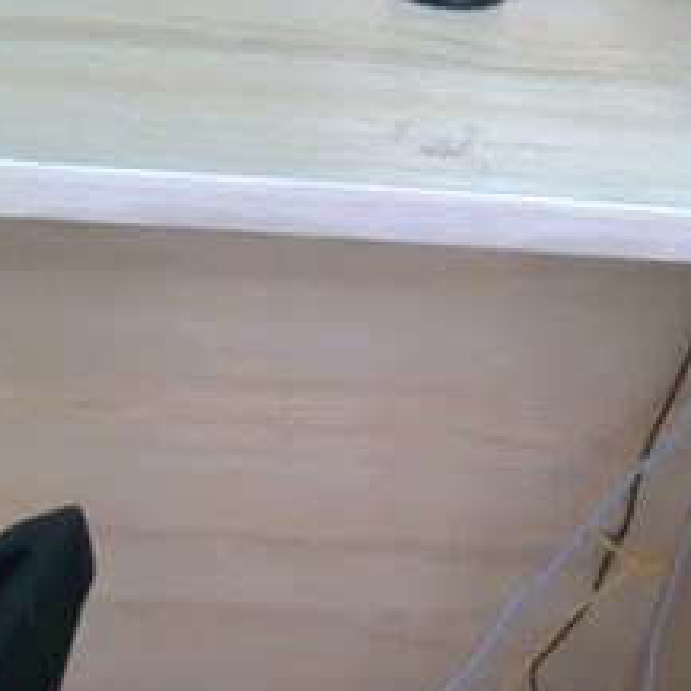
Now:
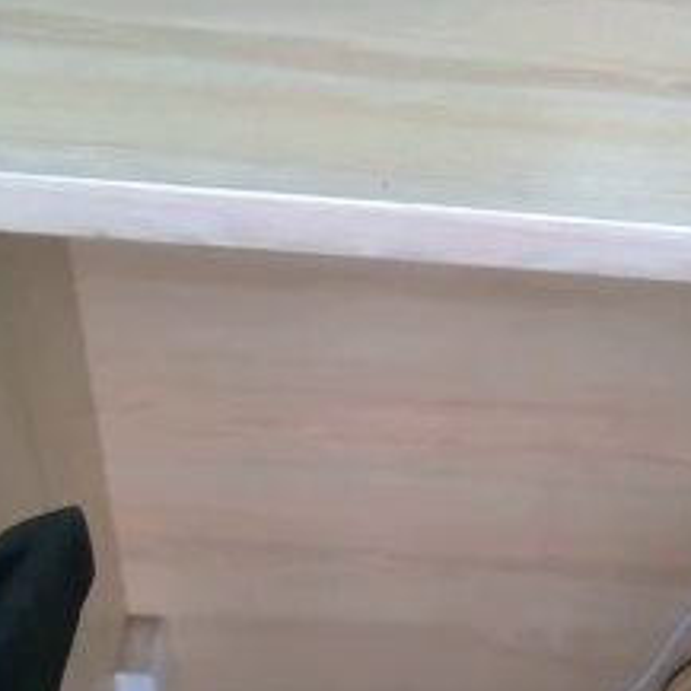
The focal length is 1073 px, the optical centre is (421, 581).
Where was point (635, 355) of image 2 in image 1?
[447, 332]
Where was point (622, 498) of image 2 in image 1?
[458, 478]
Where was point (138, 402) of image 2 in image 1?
out of view
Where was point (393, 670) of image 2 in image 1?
[257, 653]
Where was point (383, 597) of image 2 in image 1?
[236, 579]
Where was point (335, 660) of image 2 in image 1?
[199, 643]
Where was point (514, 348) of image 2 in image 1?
[326, 327]
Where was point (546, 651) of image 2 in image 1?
[407, 633]
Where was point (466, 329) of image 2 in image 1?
[275, 308]
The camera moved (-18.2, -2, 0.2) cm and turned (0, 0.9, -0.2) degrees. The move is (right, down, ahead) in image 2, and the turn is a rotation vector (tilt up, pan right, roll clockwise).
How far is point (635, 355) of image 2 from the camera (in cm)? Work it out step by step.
Match in image 1: (447, 332)
Lens distortion: small
With the camera's turn undone = (447, 332) rotated by (0, -0.9, 0.2) degrees = (431, 332)
Disparity in x = 431 − 635 = -204 px
Pixels from centre = 431 − 421 = 10 px
Depth = (focal length × move right − pixels from centre × move ahead) / disparity = (1073 × (-18.2) − 10 × 0.2) / (-204) = (-19528.6 − 2) / (-204) = -19530.6 / (-204) = 95.7 cm
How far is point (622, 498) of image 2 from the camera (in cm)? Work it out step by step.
Match in image 1: (458, 478)
Lens distortion: small
With the camera's turn undone = (458, 478) rotated by (0, -0.9, 0.2) degrees = (441, 478)
Disparity in x = 441 − 622 = -181 px
Pixels from centre = 441 − 421 = 20 px
Depth = (focal length × move right − pixels from centre × move ahead) / disparity = (1073 × (-18.2) − 20 × 0.2) / (-181) = (-19528.6 − 4) / (-181) = -19532.6 / (-181) = 107.9 cm
